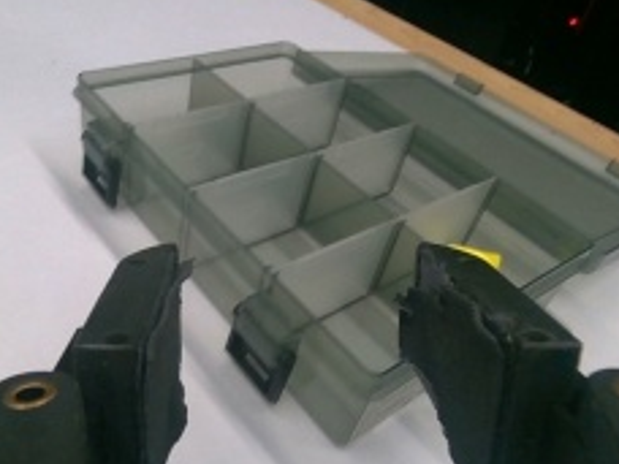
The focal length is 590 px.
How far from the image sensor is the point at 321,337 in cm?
17.5

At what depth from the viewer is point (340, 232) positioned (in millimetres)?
255

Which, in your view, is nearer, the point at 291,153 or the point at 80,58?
the point at 291,153

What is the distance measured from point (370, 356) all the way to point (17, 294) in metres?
0.14

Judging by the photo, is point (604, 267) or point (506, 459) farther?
point (604, 267)

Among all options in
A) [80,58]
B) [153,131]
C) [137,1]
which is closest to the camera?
[153,131]

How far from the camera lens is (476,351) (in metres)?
0.08

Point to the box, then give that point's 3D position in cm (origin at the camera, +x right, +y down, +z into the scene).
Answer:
(324, 183), at (0.6, -2.1, 25.4)

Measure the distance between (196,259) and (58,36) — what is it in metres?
0.24

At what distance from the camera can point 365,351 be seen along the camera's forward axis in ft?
0.74

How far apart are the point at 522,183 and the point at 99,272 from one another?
0.24 metres

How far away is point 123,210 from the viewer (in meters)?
0.26

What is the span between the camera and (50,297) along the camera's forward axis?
214 mm

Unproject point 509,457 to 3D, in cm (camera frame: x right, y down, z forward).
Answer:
(2.5, 2.8, 7.6)

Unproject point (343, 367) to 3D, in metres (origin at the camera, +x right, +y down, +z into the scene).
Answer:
(0.009, 0.040, 0.172)

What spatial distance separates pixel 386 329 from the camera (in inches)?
9.33

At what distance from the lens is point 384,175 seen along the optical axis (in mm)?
298

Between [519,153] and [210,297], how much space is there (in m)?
0.23
